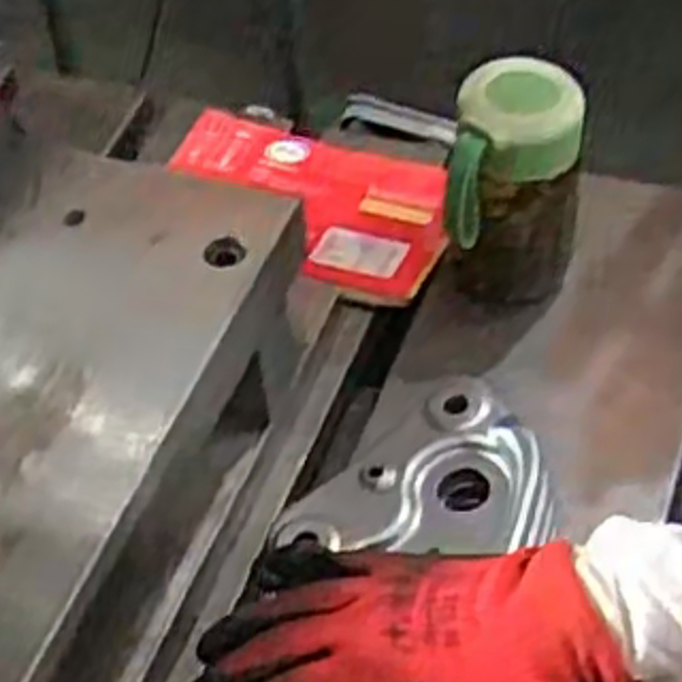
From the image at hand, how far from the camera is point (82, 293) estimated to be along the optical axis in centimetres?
57.9

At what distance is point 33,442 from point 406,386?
245 millimetres

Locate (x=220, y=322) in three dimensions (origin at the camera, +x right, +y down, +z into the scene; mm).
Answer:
(-55, -8, 571)

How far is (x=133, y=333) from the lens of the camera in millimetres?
556

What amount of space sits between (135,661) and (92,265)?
18.5 centimetres

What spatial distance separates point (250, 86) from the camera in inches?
37.28

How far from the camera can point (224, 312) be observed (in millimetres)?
576

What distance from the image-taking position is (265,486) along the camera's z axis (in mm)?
641

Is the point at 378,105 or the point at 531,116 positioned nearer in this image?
the point at 531,116

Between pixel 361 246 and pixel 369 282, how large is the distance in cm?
3.2

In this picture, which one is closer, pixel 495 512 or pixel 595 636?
pixel 595 636

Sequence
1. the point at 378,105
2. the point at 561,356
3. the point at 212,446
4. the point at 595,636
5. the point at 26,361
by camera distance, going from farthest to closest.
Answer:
the point at 378,105
the point at 561,356
the point at 212,446
the point at 26,361
the point at 595,636

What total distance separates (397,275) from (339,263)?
0.04 m

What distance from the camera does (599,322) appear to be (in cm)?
73.2

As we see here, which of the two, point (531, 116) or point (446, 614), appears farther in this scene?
point (531, 116)

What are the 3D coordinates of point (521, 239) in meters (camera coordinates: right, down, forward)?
(0.103, -0.057, 0.731)

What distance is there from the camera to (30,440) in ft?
1.70

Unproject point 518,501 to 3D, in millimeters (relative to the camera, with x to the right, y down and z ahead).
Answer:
(80, 72, 556)

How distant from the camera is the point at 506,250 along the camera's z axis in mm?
729

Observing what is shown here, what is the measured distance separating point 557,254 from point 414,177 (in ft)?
0.46

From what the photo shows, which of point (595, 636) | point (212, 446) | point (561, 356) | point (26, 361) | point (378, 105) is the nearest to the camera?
point (595, 636)

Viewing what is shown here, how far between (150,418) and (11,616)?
10.6 centimetres

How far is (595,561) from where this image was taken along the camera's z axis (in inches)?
17.74
